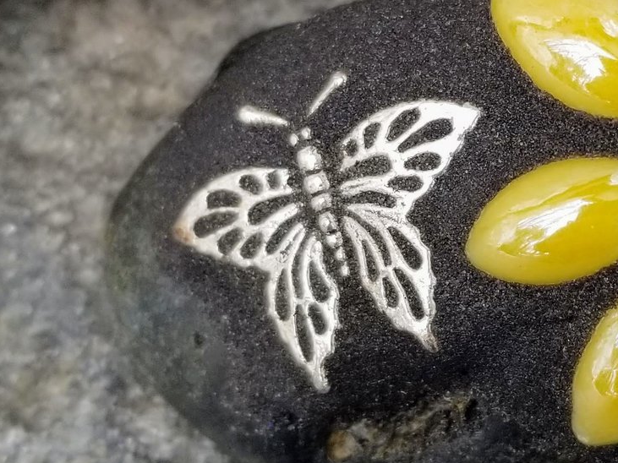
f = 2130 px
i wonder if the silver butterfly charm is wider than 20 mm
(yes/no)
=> Yes
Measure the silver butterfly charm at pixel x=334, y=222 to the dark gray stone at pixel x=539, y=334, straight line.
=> 23 mm
